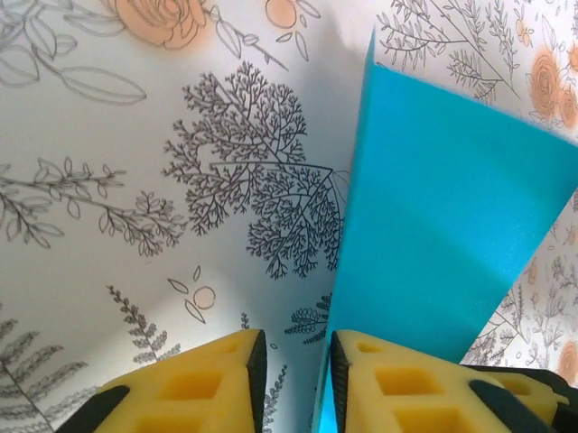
> From where this photo was taken, how far away is the spot at (544, 278), in centimetres? Round it.
25 cm
> Length of the straight line joining the spot at (544, 278) and the spot at (316, 320), in centimetres? Round it.
20 cm
> Along the viewing direction, how far away is the spot at (172, 216), in centimetres? Round it.
11 cm
